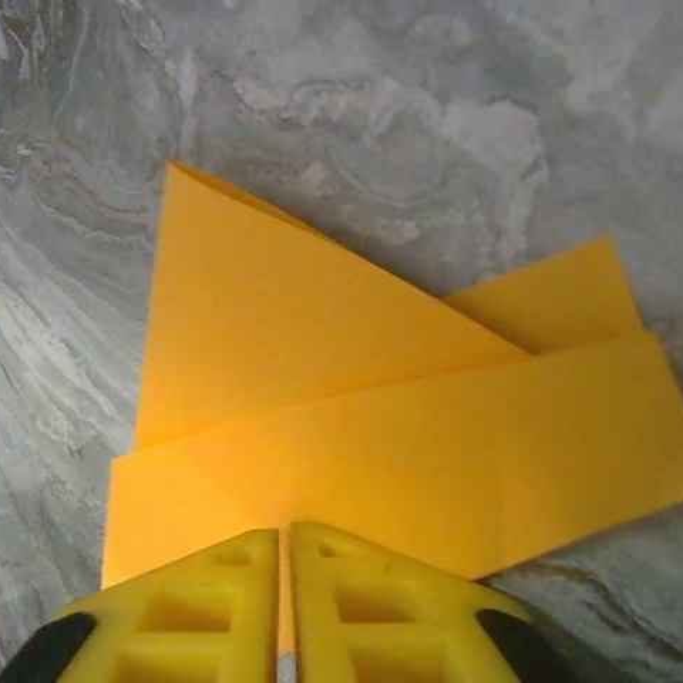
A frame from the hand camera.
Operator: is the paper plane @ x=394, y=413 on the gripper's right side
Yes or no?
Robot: Yes
